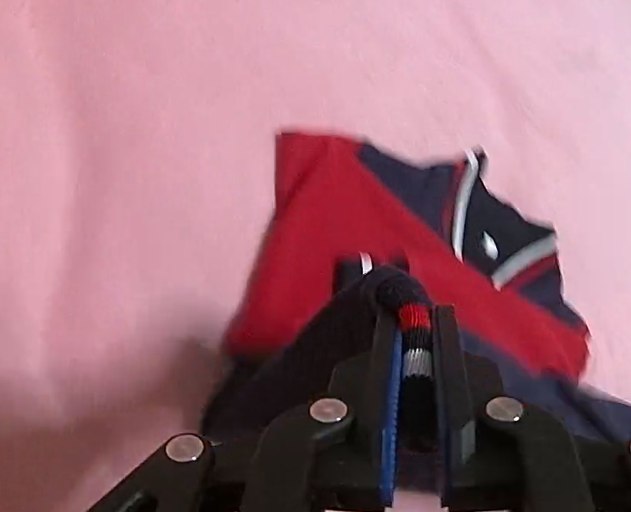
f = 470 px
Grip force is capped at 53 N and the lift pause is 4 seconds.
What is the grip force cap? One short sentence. The grip force cap is 53 N.
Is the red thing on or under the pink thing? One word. On
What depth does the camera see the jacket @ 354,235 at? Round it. 28 centimetres
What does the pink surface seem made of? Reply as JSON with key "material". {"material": "fabric"}
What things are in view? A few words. Red and navy garment, pink cloth, black gripper
